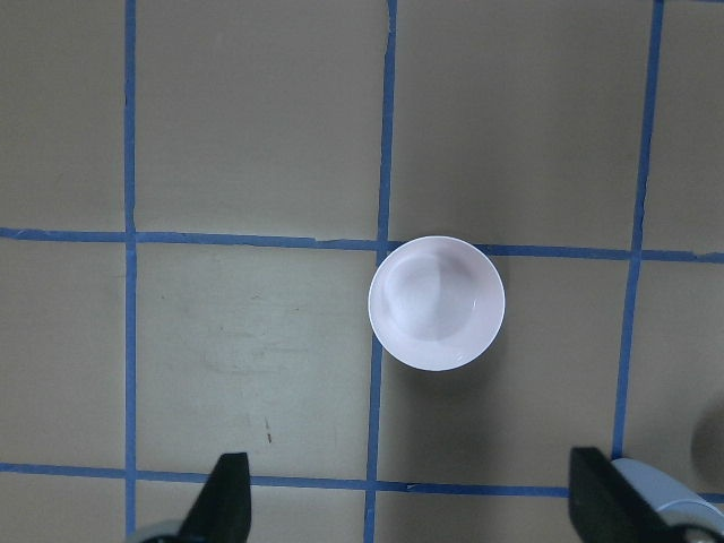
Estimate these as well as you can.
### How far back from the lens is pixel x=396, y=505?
523 mm

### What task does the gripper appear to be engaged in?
Possibly approaching tableware to pick it up.

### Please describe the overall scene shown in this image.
The camera looks down on a greyish-beige surface divided by blue lines into a grid. A pale pinkish-white round dish sits near the centre, and a light blue object is partly visible at the lower right. Dark gripper fingers appear along the bottom edge.

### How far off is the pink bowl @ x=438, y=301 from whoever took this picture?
500 mm

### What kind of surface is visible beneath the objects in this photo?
A flat greyish-beige surface marked with a grid of blue lines.

